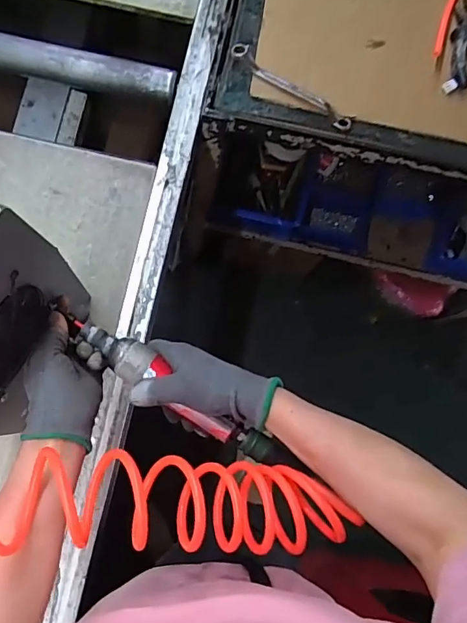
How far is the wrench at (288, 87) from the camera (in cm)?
62.3
